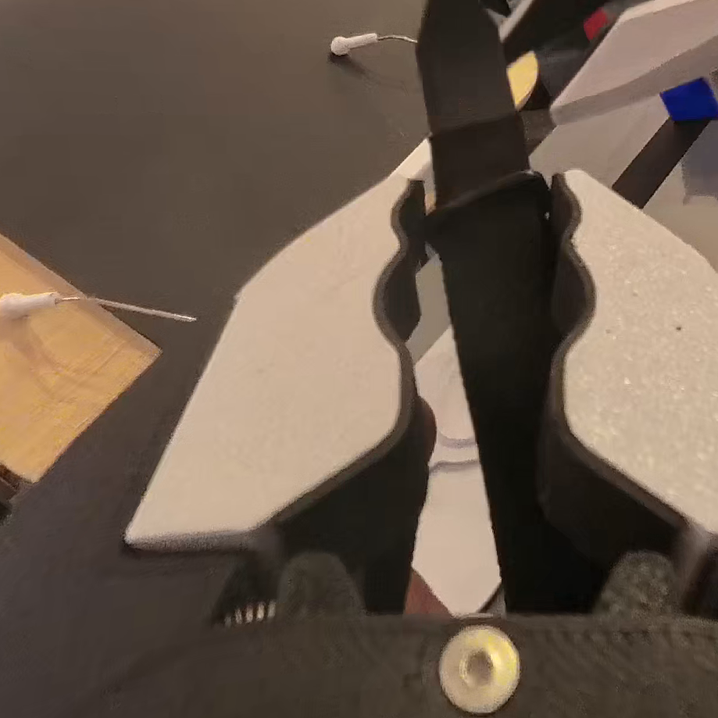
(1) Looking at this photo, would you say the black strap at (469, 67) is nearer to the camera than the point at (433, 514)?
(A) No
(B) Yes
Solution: B
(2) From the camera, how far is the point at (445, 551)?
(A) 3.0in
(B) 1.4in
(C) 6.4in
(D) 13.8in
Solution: D
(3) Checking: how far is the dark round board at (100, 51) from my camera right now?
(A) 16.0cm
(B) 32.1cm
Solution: B
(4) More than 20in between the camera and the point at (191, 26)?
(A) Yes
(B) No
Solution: B
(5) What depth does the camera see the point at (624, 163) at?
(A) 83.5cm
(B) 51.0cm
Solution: B
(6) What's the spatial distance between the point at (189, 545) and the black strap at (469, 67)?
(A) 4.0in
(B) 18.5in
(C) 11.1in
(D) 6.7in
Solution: A
